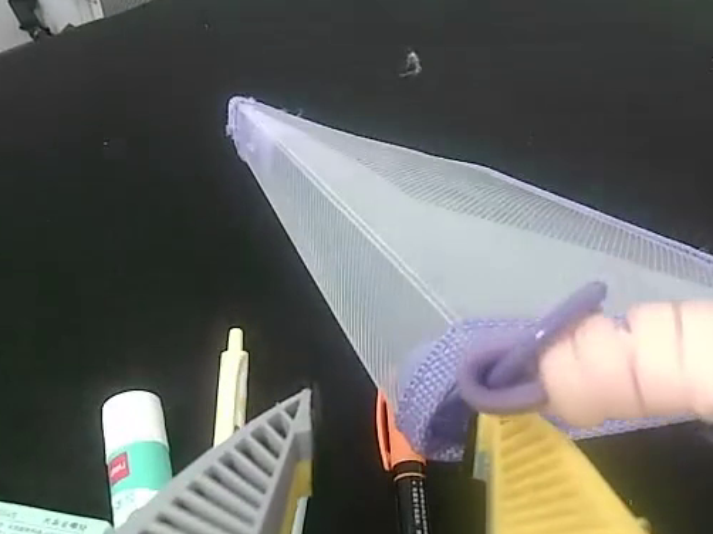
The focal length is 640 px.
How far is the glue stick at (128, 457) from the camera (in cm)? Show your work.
Physical size ≈ 2.1 cm
Edges: (105, 460), (168, 452)
Apparent size = √((168 - 105)² + (460 - 452)²) = 64 px
Distance = focal length × physical size / apparent size = 640 × 2.1 / 64 = 21.0 cm
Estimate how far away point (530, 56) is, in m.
0.454
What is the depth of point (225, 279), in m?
0.309
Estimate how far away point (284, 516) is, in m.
0.108
